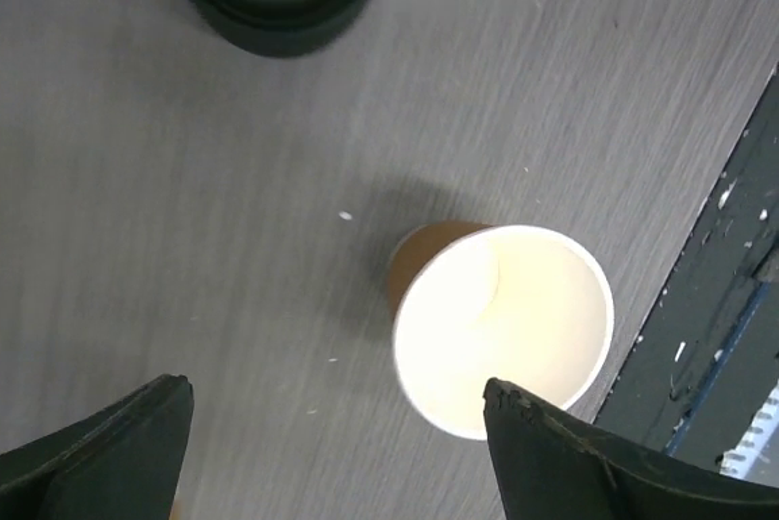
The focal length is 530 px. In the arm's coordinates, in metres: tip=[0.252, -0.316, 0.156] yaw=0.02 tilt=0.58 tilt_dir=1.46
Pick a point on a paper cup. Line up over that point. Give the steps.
Paper cup: pixel (511, 304)
Going straight down, the gripper lands at: (316, 276)
Offset right in the picture ≈ 0.096 m
Offset up in the picture ≈ -0.009 m
Picture right, in the arm's axes = (cos(yaw), sin(yaw)) = (cos(0.02), sin(0.02)) = (1.000, 0.020)
Picture up, in the arm's axes = (-sin(yaw), cos(yaw)) = (-0.020, 1.000)
Move = offset right · picture right + offset up · picture up = 0.096 · (1.000, 0.020) + (-0.009) · (-0.020, 1.000) = (0.096, -0.007) m
Target = tip + move = (0.252, -0.316) + (0.096, -0.007) = (0.348, -0.323) m
Distance to move = √(0.096² + (-0.007)²) = 0.096 m
Lined up to begin with (within 0.02 m)? 0.096 ≥ 0.02, so no
